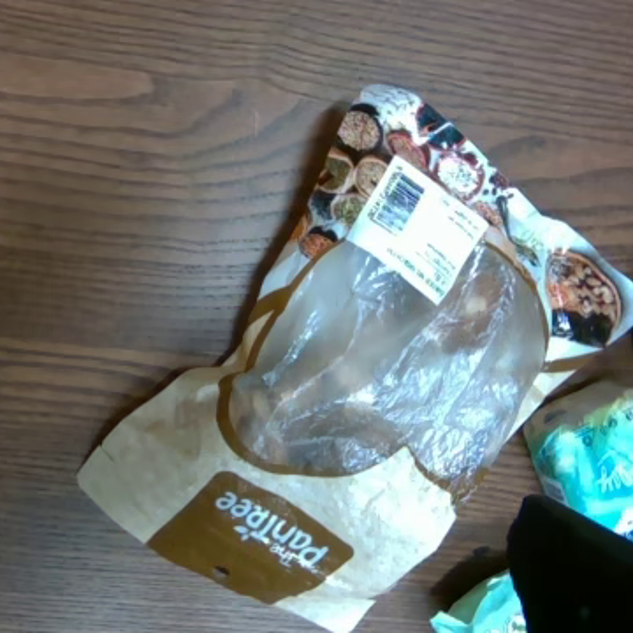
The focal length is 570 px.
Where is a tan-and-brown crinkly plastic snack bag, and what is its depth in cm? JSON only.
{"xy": [289, 472], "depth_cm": 22.4}
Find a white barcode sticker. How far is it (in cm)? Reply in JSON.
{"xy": [417, 229], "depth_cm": 22.1}
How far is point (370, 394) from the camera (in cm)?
22.1
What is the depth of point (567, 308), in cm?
23.6
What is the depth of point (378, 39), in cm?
26.0
